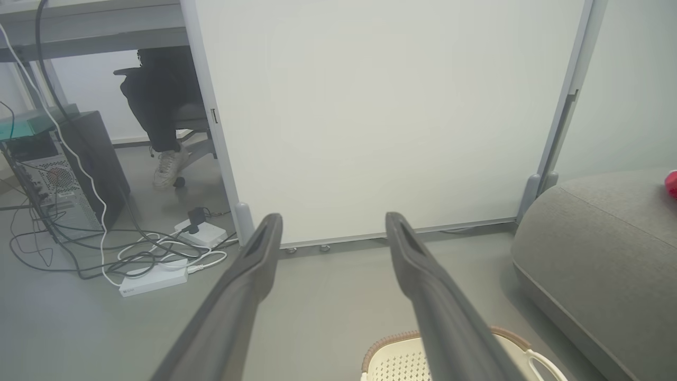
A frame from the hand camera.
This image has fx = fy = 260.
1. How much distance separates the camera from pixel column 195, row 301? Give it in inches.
Roughly 29.4 in
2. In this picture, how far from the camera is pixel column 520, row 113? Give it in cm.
Roughly 74.4 cm
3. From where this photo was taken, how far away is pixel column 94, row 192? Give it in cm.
Roughly 105.1 cm
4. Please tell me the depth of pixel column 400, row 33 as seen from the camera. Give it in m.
Roughly 0.603 m
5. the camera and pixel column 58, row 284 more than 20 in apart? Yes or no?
Yes
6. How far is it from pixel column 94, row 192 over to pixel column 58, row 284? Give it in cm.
Roughly 40.7 cm
